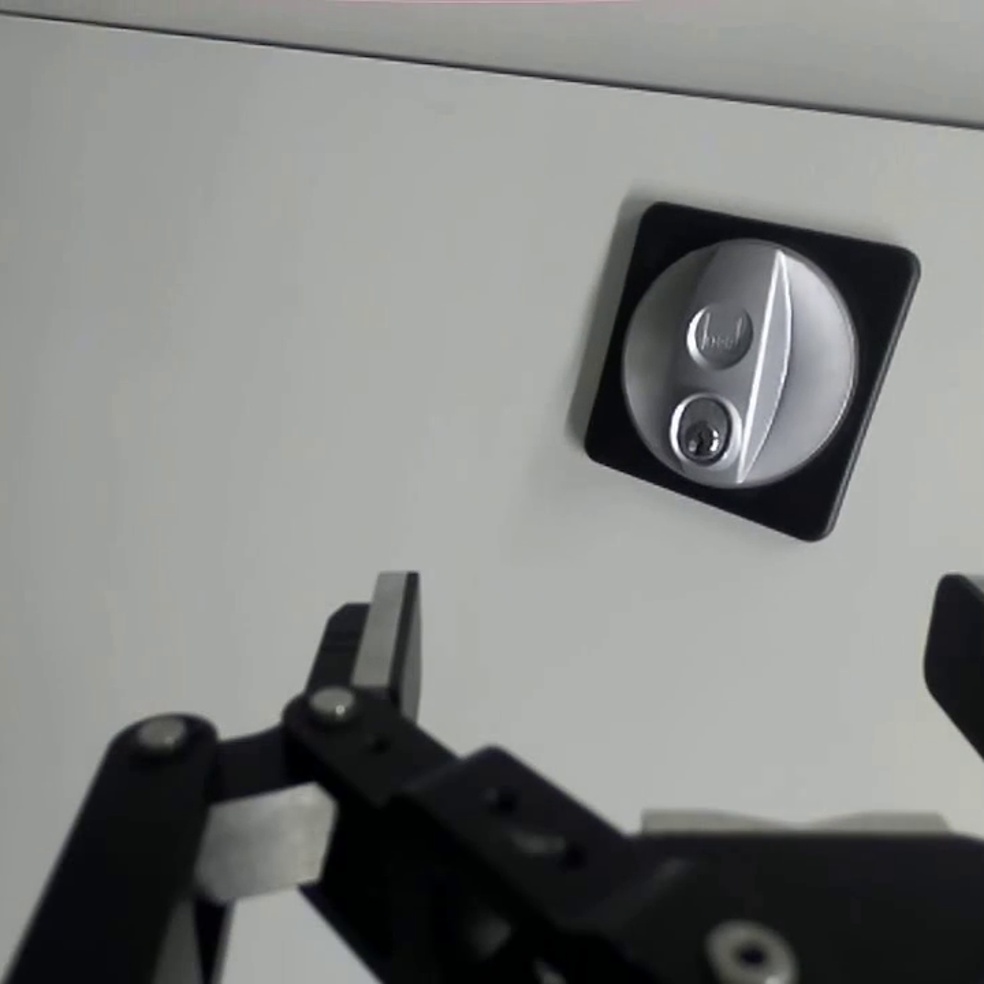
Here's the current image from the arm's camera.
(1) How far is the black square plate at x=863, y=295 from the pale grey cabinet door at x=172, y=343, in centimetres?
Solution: 32.7 centimetres.
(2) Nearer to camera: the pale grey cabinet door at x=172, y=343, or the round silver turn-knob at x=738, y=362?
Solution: The round silver turn-knob.
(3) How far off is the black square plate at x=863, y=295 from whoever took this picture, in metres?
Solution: 0.277 metres.
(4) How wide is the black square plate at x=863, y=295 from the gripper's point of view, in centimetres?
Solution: 9.1 centimetres.
